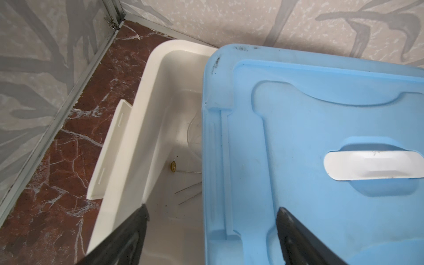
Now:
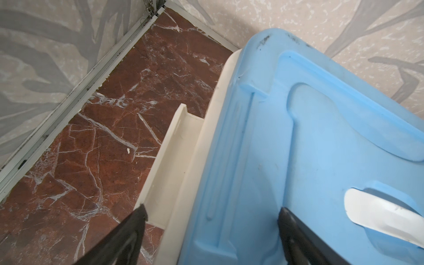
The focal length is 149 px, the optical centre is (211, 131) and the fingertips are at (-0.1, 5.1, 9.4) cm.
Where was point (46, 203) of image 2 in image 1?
[45, 207]
